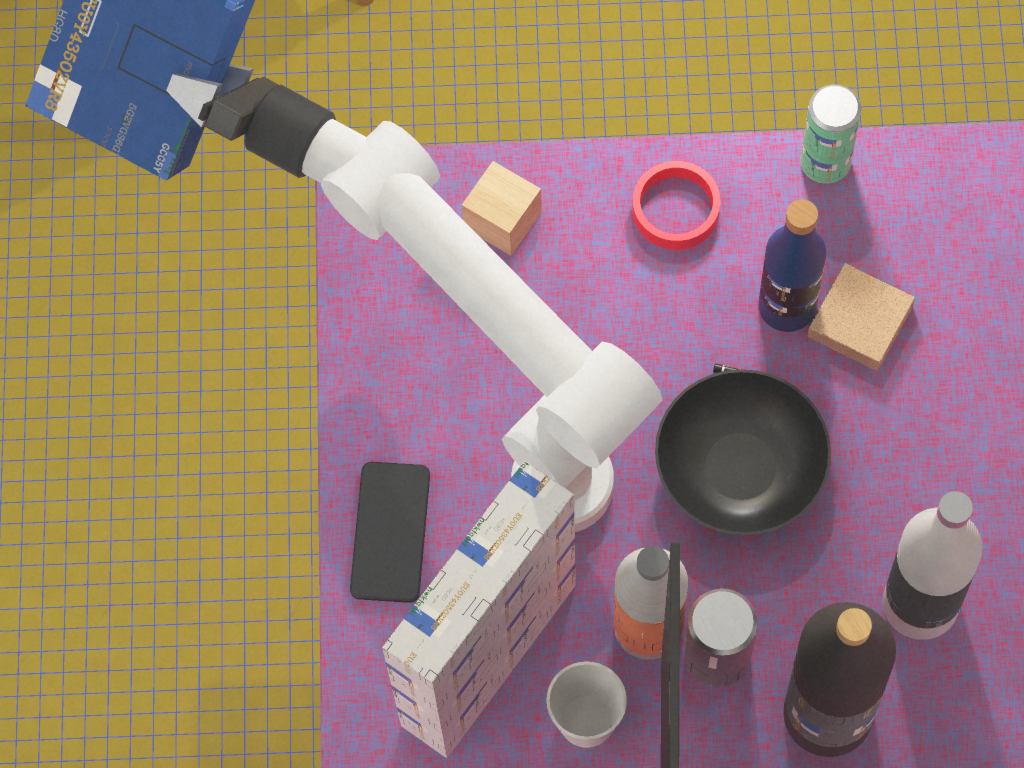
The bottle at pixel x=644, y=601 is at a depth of 2.8 m.
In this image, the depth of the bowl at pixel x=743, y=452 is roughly 3.0 m.
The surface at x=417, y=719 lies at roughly 2.8 m from the camera.
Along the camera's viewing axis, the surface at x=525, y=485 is 2.7 m out.
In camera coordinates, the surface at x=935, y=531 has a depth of 2.7 m.
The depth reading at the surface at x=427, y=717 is 2.8 m.
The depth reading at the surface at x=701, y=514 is 2.9 m.
